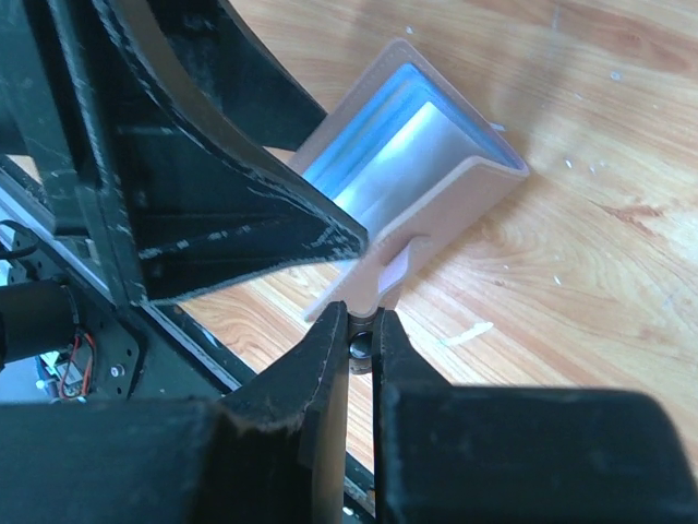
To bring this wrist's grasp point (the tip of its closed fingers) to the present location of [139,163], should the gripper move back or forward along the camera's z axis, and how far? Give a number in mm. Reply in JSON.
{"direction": "back", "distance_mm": 20}

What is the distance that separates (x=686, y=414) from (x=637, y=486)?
213 millimetres

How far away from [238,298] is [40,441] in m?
0.300

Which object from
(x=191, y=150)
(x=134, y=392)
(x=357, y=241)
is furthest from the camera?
(x=134, y=392)

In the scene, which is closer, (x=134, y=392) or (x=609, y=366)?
(x=609, y=366)

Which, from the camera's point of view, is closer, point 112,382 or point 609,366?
point 609,366

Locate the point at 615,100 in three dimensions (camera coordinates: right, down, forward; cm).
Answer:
(11.5, -6.9, 19.2)

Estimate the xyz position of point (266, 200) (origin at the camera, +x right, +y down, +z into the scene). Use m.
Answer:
(-0.025, -0.019, 0.149)

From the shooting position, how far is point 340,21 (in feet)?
0.850

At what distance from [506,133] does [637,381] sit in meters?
0.128

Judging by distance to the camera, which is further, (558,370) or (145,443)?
(558,370)

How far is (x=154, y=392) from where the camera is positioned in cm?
39.2

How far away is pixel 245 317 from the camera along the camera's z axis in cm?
32.7

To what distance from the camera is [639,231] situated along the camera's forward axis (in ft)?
0.632

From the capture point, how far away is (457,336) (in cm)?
24.4

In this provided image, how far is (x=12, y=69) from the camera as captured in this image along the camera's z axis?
0.374 feet

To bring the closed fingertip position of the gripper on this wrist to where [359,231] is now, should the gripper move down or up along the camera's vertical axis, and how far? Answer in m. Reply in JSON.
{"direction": "up", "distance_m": 0.028}

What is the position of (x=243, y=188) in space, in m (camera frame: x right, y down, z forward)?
(-0.031, -0.022, 0.143)

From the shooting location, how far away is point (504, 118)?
0.218m

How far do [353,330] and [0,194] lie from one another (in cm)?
50.2

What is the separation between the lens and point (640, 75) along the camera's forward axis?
18.6cm

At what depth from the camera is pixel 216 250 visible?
15.8 cm

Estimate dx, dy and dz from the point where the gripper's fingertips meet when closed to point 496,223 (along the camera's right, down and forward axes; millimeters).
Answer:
(68, -36, 77)

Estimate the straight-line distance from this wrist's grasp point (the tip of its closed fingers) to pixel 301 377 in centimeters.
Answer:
6.0

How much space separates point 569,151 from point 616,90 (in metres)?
0.031

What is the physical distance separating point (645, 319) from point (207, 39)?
21.5 centimetres

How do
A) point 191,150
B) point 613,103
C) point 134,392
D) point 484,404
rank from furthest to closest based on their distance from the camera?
point 134,392, point 613,103, point 191,150, point 484,404
